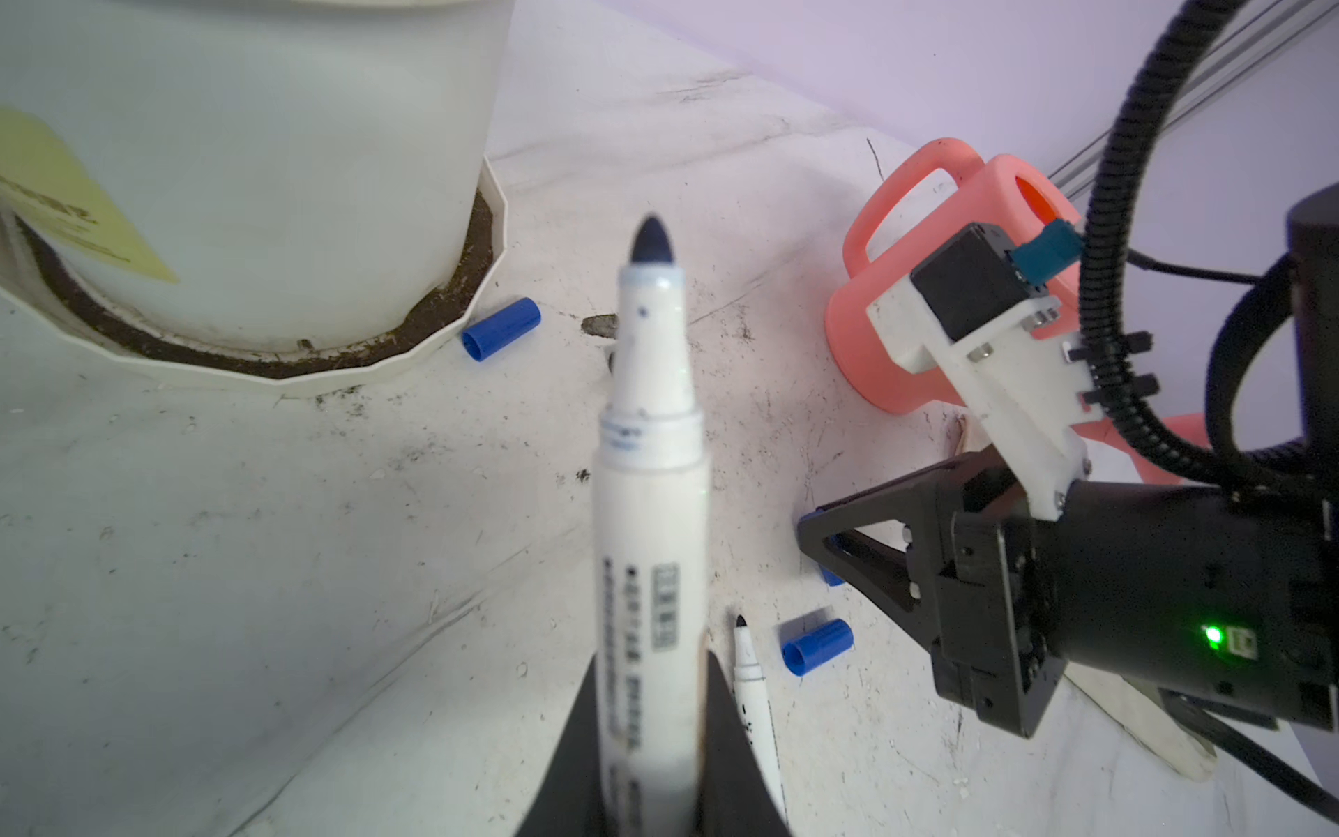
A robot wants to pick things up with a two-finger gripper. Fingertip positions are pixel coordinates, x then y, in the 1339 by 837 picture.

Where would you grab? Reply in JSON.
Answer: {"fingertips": [[797, 603], [829, 688]]}

